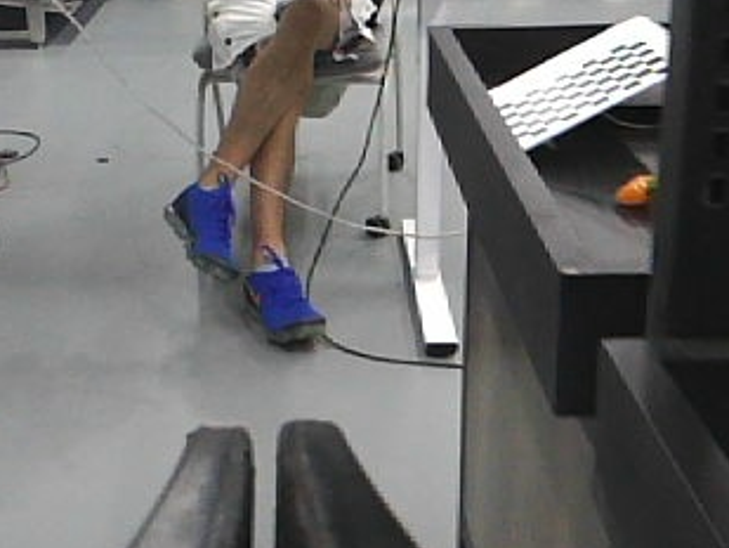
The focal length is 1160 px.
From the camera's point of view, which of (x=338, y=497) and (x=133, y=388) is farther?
(x=133, y=388)

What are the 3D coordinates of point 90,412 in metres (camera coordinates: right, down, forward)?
(-0.490, 0.248, 2.062)

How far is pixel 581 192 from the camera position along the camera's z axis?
1080mm

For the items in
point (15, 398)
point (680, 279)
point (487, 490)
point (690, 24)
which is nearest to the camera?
point (690, 24)

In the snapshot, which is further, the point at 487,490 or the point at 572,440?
the point at 487,490

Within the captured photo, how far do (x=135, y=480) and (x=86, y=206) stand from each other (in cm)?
134.4

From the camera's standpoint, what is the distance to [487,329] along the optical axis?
134.1 centimetres

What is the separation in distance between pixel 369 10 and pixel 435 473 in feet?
4.122

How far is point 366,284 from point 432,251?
17.9 centimetres

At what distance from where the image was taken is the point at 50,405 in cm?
207.5

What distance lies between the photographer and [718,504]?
52.8 centimetres

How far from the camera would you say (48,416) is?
2.041m

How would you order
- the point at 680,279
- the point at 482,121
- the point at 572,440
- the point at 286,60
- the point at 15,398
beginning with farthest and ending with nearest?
1. the point at 286,60
2. the point at 15,398
3. the point at 482,121
4. the point at 572,440
5. the point at 680,279

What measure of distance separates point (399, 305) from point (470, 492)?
3.310 ft

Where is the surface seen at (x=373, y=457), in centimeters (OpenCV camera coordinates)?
(1.3, 30.1, 194.4)

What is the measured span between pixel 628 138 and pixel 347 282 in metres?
1.421

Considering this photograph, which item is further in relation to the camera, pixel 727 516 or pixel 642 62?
pixel 642 62

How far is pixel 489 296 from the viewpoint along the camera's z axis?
1322mm

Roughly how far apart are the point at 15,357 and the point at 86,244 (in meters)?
0.609

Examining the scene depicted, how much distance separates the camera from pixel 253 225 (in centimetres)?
242.9

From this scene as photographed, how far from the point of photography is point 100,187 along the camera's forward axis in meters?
3.188

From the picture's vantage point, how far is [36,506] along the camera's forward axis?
5.886ft

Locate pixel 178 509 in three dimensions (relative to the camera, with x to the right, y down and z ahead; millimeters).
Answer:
(-16, 20, 97)
